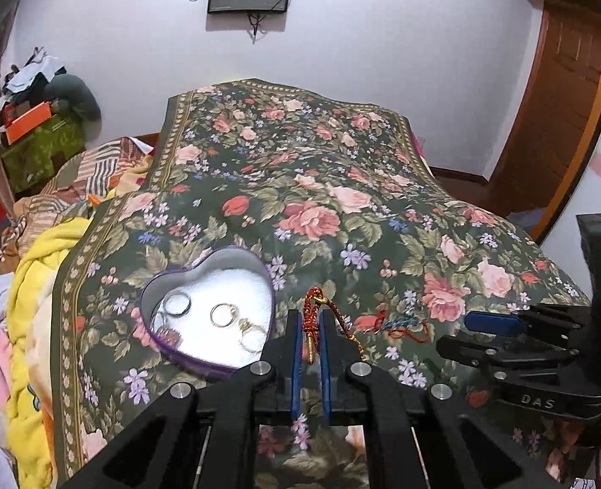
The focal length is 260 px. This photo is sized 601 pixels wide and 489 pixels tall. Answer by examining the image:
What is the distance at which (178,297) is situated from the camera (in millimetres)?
170

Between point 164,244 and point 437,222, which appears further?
point 437,222

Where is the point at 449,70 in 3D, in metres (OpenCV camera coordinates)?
(0.949, -1.149, 1.207)

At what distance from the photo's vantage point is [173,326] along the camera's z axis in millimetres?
153

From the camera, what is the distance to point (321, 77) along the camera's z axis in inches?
48.30

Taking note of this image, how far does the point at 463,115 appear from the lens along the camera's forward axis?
144.4 cm

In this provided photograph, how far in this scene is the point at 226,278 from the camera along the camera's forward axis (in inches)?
7.49

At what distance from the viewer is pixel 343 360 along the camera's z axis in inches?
3.33

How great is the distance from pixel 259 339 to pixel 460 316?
7.47 inches

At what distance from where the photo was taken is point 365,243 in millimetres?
237

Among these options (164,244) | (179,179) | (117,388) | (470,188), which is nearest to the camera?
(117,388)

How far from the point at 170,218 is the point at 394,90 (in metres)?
1.570

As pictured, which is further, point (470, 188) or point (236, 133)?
point (470, 188)

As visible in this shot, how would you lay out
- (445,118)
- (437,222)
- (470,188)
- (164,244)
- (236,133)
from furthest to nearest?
(470,188)
(445,118)
(236,133)
(437,222)
(164,244)

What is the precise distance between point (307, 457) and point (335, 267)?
0.504 ft

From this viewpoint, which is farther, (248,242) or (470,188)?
(470,188)

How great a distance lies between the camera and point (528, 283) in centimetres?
19.6

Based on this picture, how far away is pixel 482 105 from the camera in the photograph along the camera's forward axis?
1.383 m

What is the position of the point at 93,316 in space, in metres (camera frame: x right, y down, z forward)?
(-0.172, 0.057, 0.158)

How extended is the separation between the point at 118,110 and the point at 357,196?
1.552 m

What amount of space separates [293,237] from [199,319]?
0.110 metres

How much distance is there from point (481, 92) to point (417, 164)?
1.437 metres

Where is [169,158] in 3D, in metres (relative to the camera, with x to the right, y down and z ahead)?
(-0.258, -0.169, 0.447)
